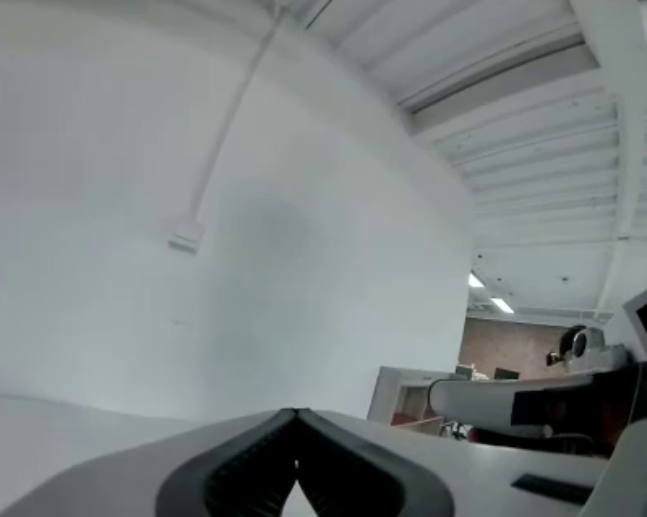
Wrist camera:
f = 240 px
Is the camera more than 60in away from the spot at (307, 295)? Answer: No
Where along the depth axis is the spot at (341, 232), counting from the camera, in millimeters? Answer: 971mm
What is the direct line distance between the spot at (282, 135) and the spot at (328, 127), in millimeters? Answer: 236mm
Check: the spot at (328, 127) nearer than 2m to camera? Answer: Yes
